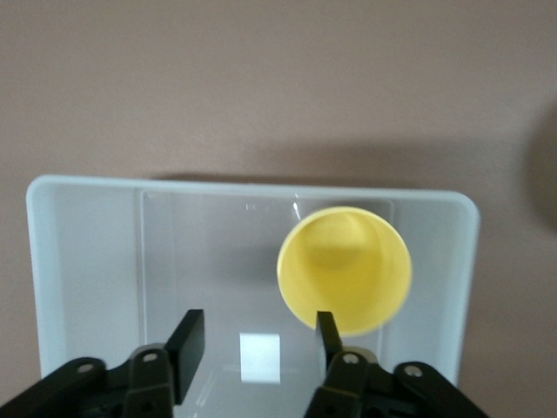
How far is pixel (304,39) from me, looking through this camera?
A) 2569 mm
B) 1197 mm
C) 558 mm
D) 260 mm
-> D
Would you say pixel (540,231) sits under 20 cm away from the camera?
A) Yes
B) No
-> B
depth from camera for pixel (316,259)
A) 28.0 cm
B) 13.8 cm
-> A
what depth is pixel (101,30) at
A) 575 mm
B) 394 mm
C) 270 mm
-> C
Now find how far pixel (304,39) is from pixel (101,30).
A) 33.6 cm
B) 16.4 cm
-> B
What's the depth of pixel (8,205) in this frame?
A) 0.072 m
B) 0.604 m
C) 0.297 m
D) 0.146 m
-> C
